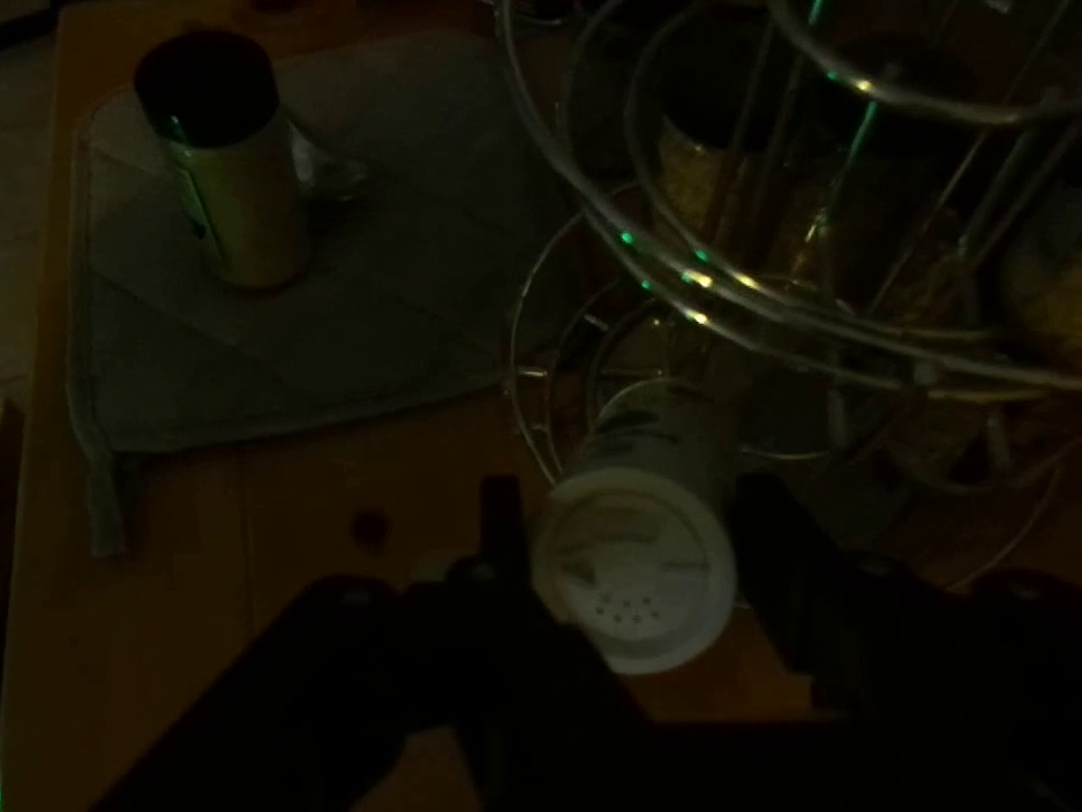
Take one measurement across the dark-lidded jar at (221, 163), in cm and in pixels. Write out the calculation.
Physical size ≈ 4.3 cm
Edge pixels: (175, 183), (289, 135)
Size in pixels = √((289 − 175)² + (183 − 135)²) = 124 px
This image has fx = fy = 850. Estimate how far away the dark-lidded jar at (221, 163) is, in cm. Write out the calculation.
Distance from the camera = focal length × physical size ÷ size in pixels = 850 × 4.3 ÷ 124 = 29.5 cm
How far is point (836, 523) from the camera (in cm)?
28.0
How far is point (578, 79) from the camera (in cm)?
39.3
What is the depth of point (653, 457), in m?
0.160
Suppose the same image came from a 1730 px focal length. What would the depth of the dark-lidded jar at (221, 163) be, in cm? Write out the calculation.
Distance from the camera = focal length × physical size ÷ size in pixels = 1730 × 4.3 ÷ 124 = 60.0 cm
